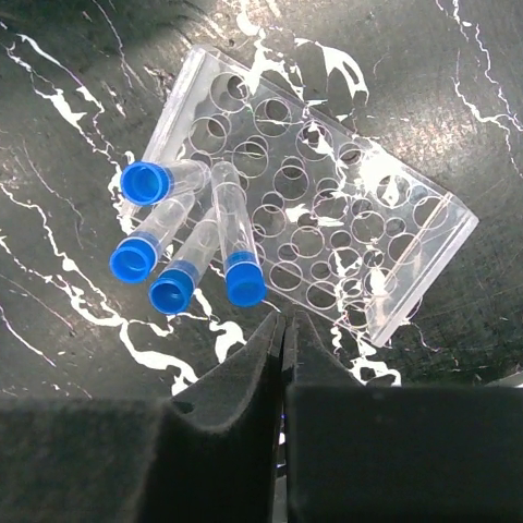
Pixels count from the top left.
Would the blue cap @ (146,180) appear on the right or left if this photo were shown mirrored?
right

Which image direction, right or left, takes a centred tool toward the blue-capped tube @ (140,250)?
left

